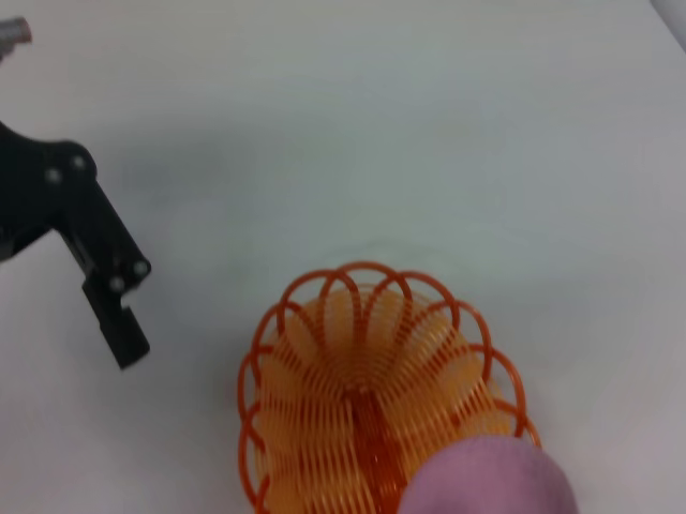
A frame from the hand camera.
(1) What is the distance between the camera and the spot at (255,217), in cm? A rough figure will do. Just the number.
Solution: 38
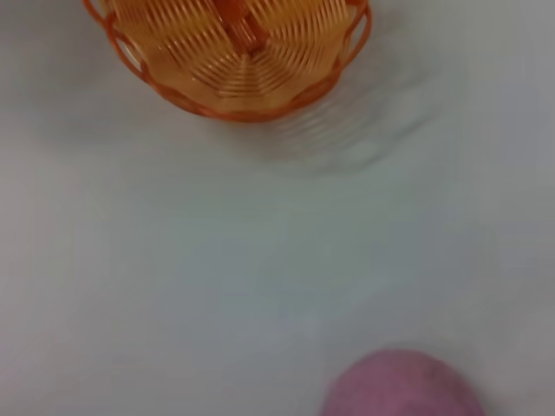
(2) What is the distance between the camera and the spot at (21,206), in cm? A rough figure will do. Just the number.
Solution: 27
